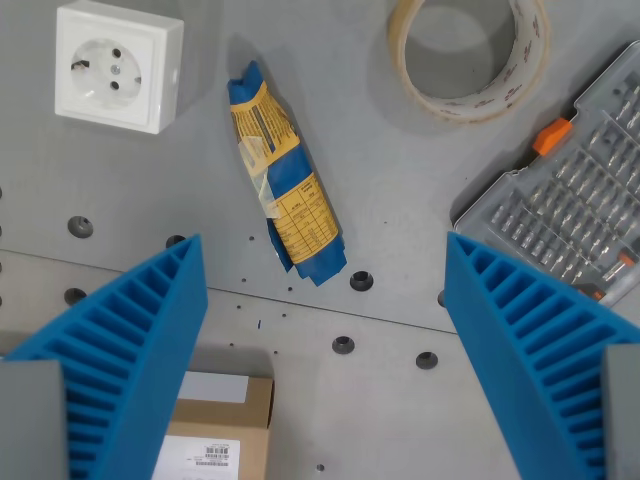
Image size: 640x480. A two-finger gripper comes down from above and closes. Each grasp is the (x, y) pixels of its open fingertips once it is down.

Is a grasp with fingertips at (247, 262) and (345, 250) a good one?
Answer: No

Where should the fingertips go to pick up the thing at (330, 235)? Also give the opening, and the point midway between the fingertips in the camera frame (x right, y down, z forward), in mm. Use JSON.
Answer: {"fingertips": [[246, 190], [327, 160]], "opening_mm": 60, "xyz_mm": [-25, -49, 417]}

